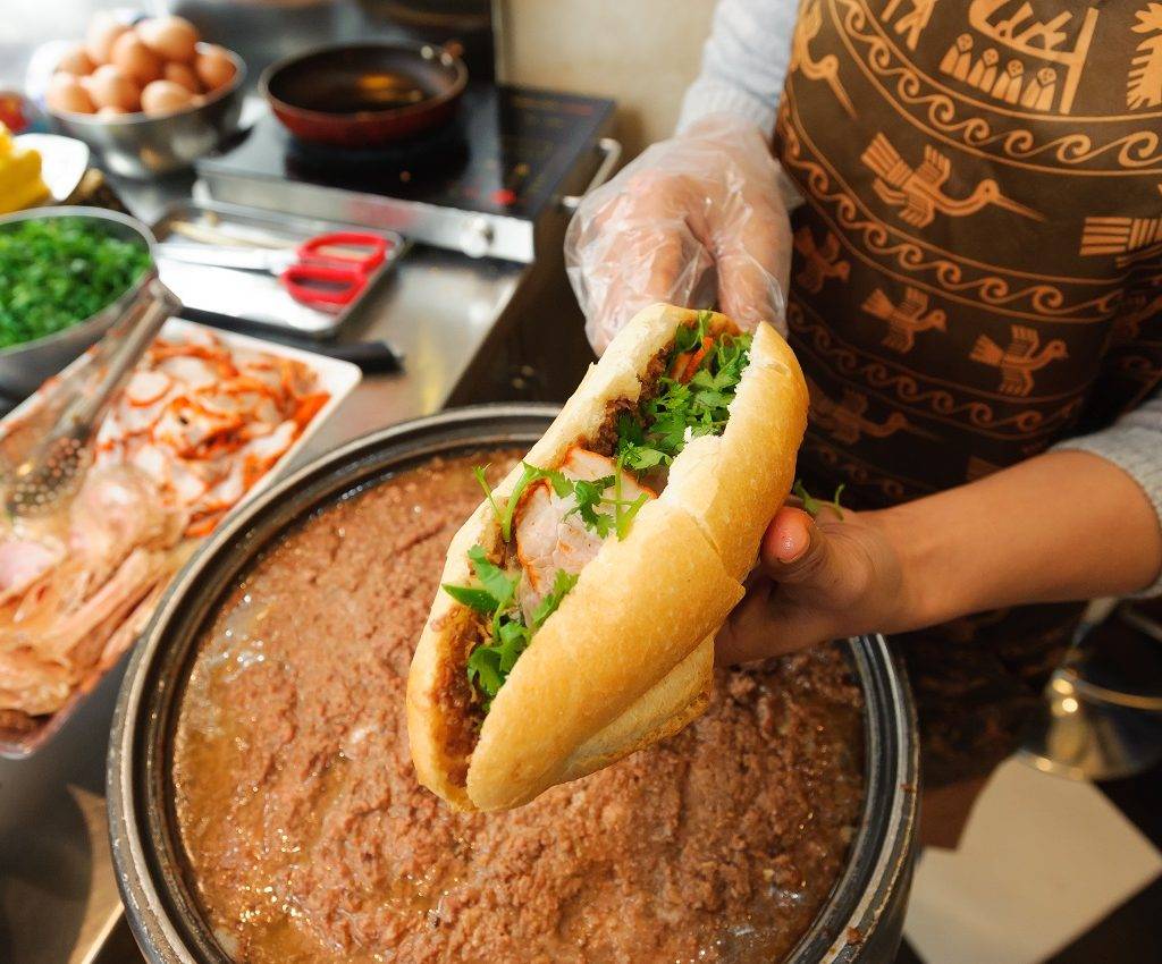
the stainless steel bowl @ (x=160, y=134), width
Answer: 6.5 inches
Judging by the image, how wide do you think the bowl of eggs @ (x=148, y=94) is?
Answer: 7.0 inches
